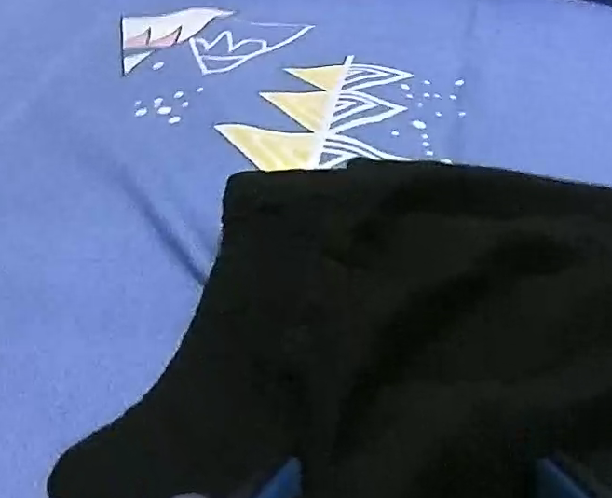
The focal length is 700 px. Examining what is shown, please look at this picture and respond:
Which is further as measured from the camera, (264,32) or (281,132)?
(264,32)

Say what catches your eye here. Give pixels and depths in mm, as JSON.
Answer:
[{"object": "black pants", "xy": [599, 338], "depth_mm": 157}, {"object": "blue sheet", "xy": [40, 188], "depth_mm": 287}]

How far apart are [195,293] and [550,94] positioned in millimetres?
219

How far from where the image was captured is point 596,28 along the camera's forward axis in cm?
41.0

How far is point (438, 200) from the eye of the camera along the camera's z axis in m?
0.188

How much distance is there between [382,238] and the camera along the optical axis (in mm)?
183

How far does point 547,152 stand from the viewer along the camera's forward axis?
0.297 metres

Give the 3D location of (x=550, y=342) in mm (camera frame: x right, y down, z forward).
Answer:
(58, 22, 157)

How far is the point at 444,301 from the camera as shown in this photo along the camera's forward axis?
163 millimetres

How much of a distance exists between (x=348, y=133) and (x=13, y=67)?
9.16 inches

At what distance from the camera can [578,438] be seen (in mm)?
139

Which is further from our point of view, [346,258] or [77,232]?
[77,232]

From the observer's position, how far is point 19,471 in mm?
183

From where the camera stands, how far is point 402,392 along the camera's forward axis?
152mm

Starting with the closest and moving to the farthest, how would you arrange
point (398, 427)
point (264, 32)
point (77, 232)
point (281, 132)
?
point (398, 427), point (77, 232), point (281, 132), point (264, 32)

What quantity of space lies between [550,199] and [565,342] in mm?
50

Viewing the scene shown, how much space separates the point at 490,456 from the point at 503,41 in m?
0.315

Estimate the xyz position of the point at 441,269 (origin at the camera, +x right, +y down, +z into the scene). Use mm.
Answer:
(33, 5, 167)
